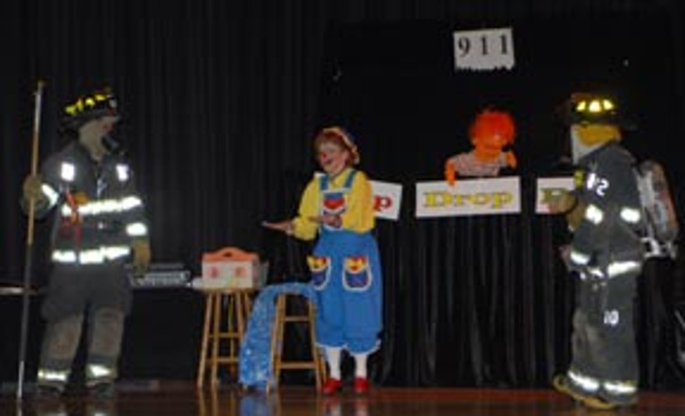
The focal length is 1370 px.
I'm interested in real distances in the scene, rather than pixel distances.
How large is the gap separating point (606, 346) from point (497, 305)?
5.68 feet

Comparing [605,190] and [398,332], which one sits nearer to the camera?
[605,190]

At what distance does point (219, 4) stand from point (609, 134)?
372cm

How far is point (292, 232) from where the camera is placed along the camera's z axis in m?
7.14

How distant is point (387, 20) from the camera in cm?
854

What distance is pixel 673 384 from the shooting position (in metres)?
7.19

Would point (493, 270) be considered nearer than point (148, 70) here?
Yes

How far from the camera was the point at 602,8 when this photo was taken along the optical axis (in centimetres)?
834

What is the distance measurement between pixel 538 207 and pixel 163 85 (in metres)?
2.87

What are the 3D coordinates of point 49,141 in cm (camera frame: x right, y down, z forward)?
(-193, -44, 906)

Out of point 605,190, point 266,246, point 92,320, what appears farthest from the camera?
point 266,246

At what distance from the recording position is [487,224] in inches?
292

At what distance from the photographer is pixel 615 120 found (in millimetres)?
5941

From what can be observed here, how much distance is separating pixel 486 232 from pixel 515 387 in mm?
845

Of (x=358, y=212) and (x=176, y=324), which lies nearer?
(x=358, y=212)

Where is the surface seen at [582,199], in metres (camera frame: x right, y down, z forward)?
(1.02, -0.03, 5.85)

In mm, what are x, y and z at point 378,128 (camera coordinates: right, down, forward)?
(206, -454, 7855)

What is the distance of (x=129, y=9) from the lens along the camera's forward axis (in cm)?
907

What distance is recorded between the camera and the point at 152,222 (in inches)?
350

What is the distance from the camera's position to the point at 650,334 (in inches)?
283

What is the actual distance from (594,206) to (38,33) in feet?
15.4

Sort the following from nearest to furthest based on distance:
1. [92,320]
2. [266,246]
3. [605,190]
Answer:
[605,190], [92,320], [266,246]

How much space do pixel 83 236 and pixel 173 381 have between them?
1836 mm
